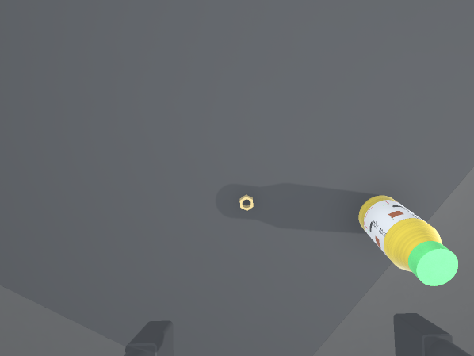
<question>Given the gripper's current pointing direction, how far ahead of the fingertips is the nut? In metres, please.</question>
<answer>about 0.205 m</answer>
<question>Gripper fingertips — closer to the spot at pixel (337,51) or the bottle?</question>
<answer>the bottle</answer>
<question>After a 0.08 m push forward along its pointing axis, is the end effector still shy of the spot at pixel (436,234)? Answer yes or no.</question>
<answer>yes</answer>
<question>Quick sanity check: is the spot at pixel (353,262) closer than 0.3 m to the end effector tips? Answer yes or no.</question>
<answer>yes</answer>
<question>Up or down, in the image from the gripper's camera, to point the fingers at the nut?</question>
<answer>up</answer>
